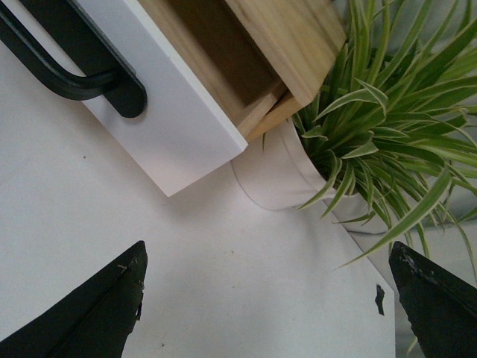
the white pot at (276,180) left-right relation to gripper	right
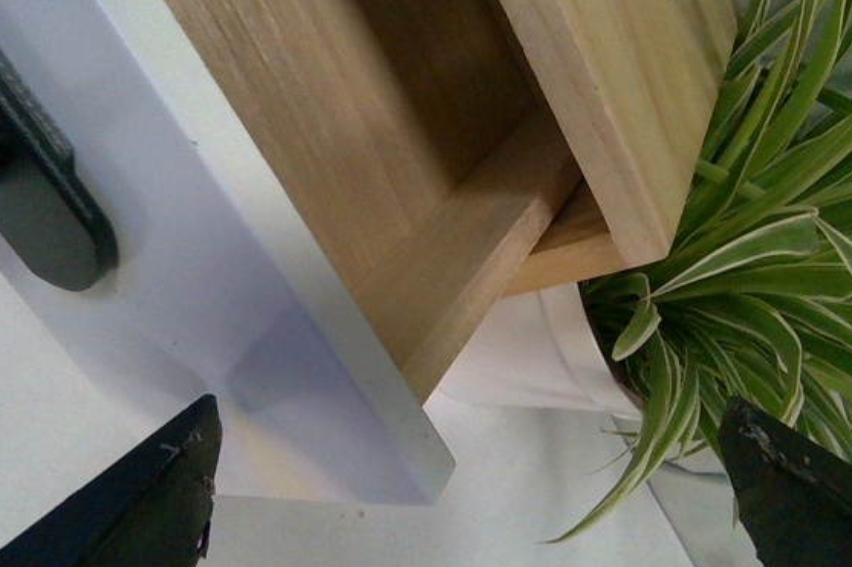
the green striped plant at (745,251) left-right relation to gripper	right
